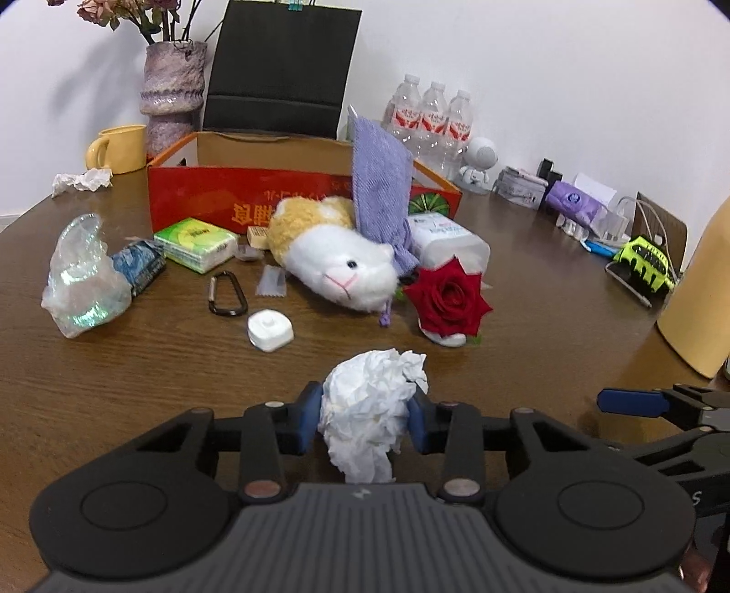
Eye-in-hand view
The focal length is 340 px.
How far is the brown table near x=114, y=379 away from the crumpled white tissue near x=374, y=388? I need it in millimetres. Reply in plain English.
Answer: From the brown table near x=114, y=379 to the crumpled white tissue near x=374, y=388 it is 153 millimetres.
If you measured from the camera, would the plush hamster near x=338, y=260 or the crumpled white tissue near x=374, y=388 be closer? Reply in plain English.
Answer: Between the plush hamster near x=338, y=260 and the crumpled white tissue near x=374, y=388, the one closer to the camera is the crumpled white tissue.
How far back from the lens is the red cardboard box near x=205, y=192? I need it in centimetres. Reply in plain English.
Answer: The red cardboard box near x=205, y=192 lies at roughly 28.5 centimetres from the camera.
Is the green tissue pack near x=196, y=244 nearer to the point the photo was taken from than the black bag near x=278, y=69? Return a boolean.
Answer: true
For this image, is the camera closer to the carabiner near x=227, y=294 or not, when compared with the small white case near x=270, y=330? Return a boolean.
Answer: false
